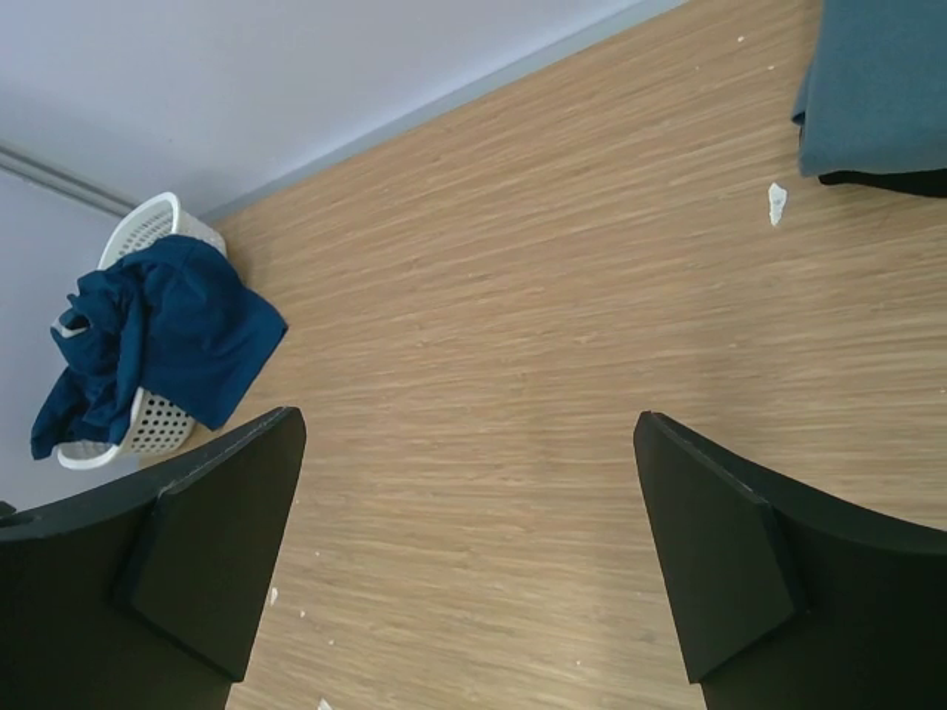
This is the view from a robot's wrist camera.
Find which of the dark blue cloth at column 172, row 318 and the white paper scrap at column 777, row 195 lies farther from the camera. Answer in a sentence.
The dark blue cloth is the more distant one.

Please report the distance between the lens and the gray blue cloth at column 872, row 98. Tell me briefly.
23.6 centimetres, roughly.

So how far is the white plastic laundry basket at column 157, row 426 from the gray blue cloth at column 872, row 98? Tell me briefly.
Straight line: 70.9 centimetres.

